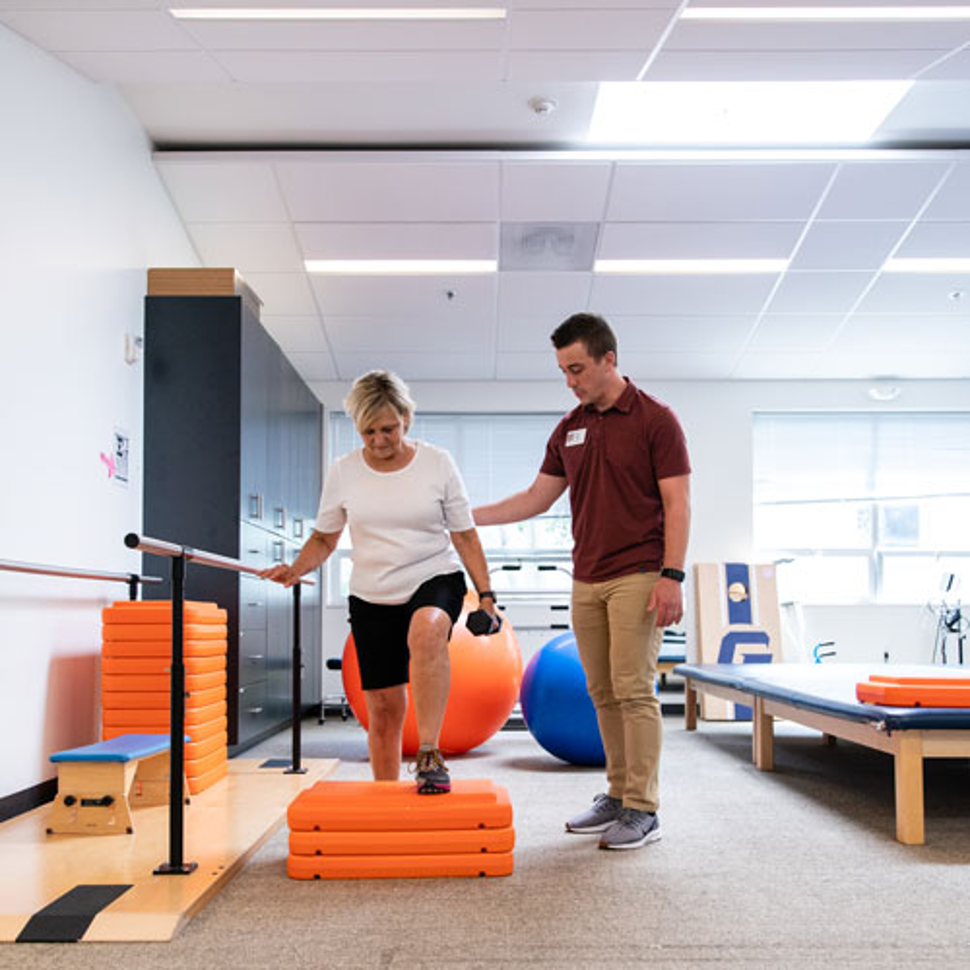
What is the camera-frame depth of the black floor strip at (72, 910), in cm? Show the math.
Edge pixels: (14, 941), (130, 884)
Real size across the view ~ 26.4 cm
Size in pixels = sqrt((130 - 14)**2 + (941 - 884)**2) = 129 px
Focal length ~ 1120 px
Distance = focal length * real size / size in pixels = 1120 * 26.4 / 129 = 229.2 cm
